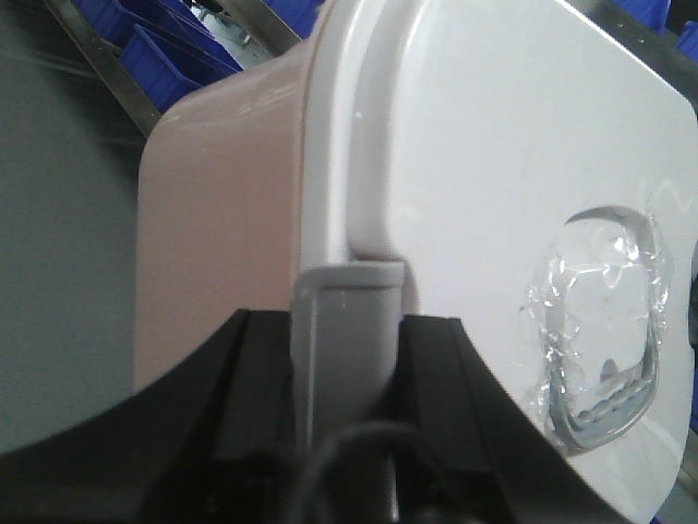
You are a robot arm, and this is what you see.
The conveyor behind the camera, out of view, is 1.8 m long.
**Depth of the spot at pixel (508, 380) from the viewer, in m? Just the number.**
0.188

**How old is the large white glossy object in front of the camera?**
I can't tell its age from the photo.

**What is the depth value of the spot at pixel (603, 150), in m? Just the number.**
0.206

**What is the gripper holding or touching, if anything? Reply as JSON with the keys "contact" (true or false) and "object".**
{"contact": true, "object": "large white glossy object"}

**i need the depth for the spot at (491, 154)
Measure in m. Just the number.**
0.158

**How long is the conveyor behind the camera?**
The conveyor behind the camera is 1.8 m long.

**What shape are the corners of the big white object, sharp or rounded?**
Its corners are rounded.

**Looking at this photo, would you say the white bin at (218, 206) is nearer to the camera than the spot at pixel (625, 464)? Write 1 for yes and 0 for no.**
1

